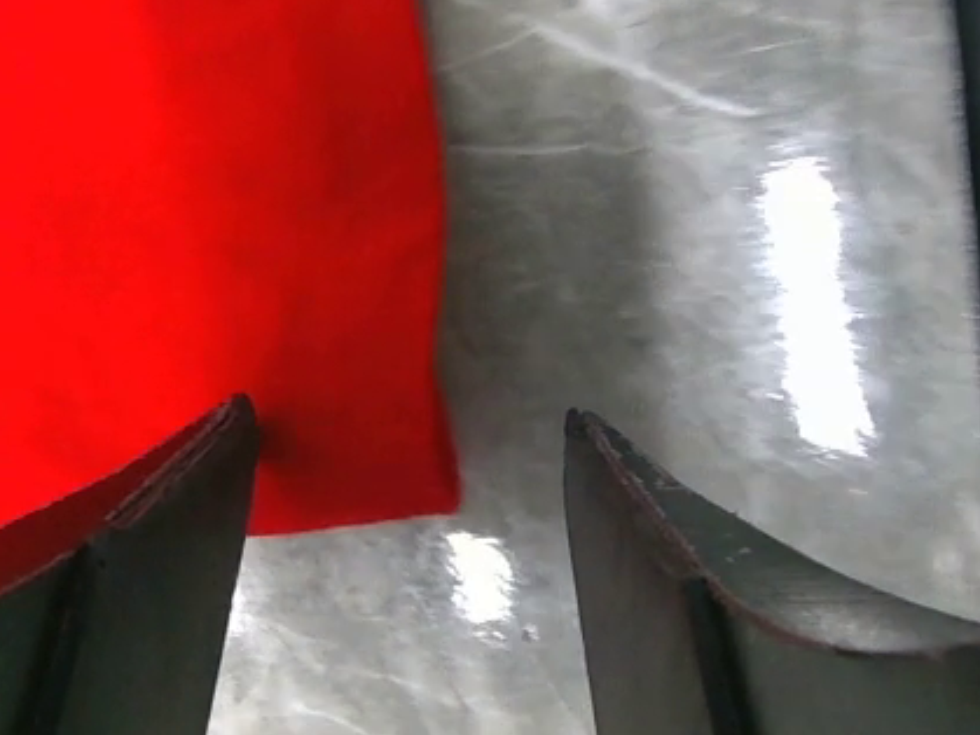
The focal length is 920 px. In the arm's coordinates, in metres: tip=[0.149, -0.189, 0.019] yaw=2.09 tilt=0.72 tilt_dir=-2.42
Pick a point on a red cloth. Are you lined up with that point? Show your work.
Red cloth: at (68, 167)
Where the gripper would land, going straight down: (418, 413)
Error right in the picture ≈ -0.060 m
Error up in the picture ≈ 0.041 m
Picture right, in the arm's axes = (cos(yaw), sin(yaw)) = (cos(2.09), sin(2.09)) = (-0.496, 0.868)
Picture up, in the arm's axes = (-sin(yaw), cos(yaw)) = (-0.868, -0.496)
Move = error right × picture right + error up × picture up = -0.060 × (-0.496, 0.868) + 0.041 × (-0.868, -0.496) = (-0.006, -0.072) m
Goal = tip + move = (0.149, -0.189) + (-0.006, -0.072) = (0.143, -0.261) m
Distance to move = √((-0.006)² + (-0.072)²) = 0.072 m
Lined up (within 0.02 m)? 0.072 ≥ 0.02, so no
